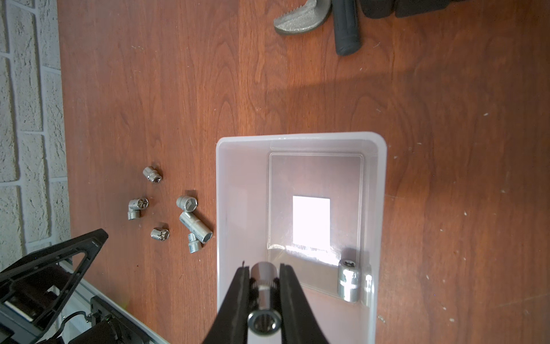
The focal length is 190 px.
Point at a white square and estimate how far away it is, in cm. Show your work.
Pixel: (311, 220)
Edge pixels: (311, 197), (311, 247)
Size in pixels = 247 − 197 = 50 px
True size ≈ 4.5 cm
Distance from the camera = focal length × true size / size in pixels = 190 × 4.5 / 50 = 17.1 cm
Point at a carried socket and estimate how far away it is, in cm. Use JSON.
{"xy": [263, 297], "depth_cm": 7.3}
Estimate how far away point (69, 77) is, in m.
0.462
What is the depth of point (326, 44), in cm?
17.2
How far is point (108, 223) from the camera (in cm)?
39.4
